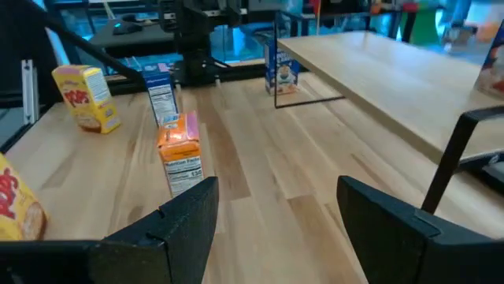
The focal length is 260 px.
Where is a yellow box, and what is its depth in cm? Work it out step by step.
Location: (79, 79)
Edges: (73, 66), (104, 132)
Apparent size = sqrt((104 - 73)^2 + (132 - 66)^2) = 73 px
Actual size ≈ 12.9 cm
Depth = focal length * actual size / apparent size = 260 * 12.9 / 73 = 45.9 cm
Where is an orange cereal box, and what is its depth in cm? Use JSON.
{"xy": [24, 220], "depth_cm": 27.5}
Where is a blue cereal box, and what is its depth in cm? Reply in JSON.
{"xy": [287, 65], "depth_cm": 60.0}
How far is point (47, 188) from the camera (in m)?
0.375
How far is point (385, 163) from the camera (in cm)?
40.3
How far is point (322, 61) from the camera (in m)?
0.367
